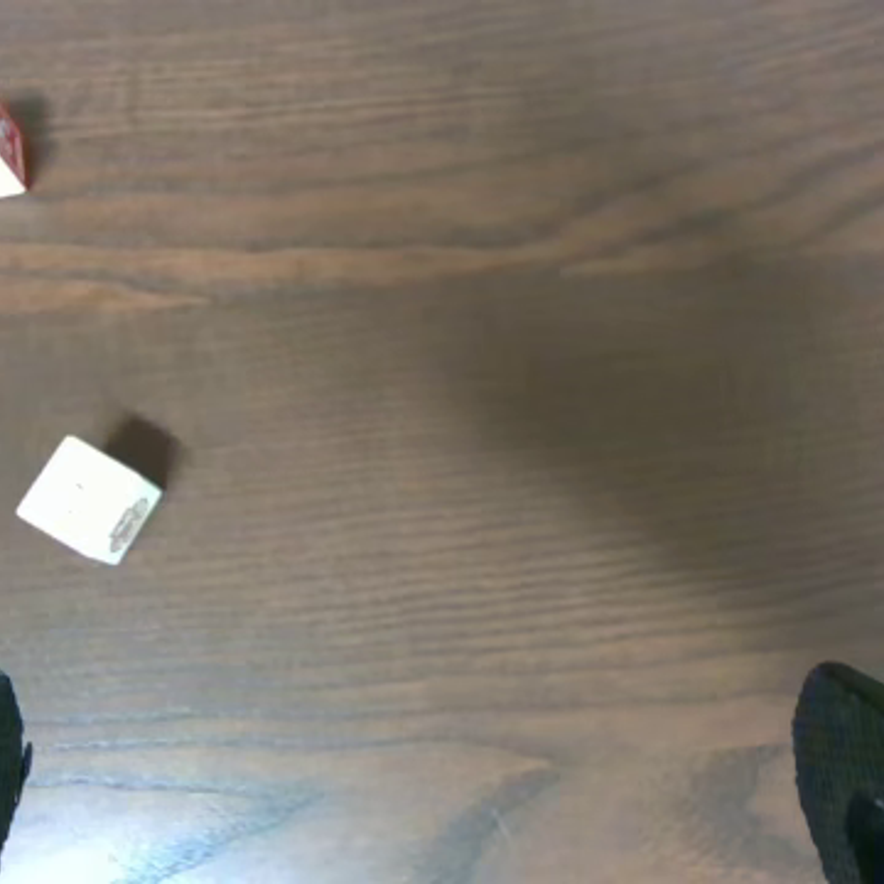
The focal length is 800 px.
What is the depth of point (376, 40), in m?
0.340
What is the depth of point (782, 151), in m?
0.330
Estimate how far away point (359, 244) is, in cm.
31.5
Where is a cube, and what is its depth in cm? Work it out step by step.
Location: (89, 502)
Opposite edges: (64, 542), (115, 461)
Size in the image = √((115 - 64)² + (542 - 461)²) = 96 px
Real size ≈ 3.0 cm
Distance = focal length · real size / size in the image = 800 · 3.0 / 96 = 25.0 cm
